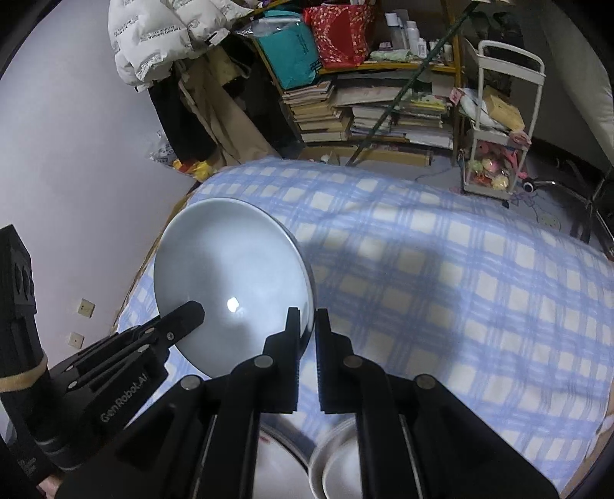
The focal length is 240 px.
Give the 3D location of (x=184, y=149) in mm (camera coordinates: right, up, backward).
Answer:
(-544, 474, -881)

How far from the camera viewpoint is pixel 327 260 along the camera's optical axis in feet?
0.955

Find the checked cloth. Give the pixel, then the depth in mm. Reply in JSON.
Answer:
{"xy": [460, 288], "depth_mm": 221}

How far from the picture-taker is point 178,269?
14.8 centimetres

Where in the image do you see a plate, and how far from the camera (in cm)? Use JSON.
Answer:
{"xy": [230, 280], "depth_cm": 16.0}

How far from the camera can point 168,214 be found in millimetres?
1116

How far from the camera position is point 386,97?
680 millimetres

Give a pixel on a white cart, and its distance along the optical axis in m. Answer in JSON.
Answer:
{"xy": [491, 136], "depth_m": 0.453}

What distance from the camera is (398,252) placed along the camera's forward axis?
26.5 centimetres

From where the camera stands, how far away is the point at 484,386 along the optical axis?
162mm

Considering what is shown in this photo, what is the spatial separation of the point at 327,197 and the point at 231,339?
253 mm

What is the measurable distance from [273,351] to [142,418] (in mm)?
56

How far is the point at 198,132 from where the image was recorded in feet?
2.809

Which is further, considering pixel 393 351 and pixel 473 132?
pixel 473 132

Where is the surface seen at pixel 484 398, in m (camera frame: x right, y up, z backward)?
(0.181, -0.145, -0.155)

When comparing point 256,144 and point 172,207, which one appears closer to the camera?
point 256,144

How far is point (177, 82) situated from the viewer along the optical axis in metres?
0.639

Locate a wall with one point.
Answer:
(76, 134)

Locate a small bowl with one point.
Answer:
(337, 461)

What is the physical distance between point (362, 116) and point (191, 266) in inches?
35.13

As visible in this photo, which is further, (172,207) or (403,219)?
(172,207)

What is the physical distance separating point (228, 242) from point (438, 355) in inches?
8.63
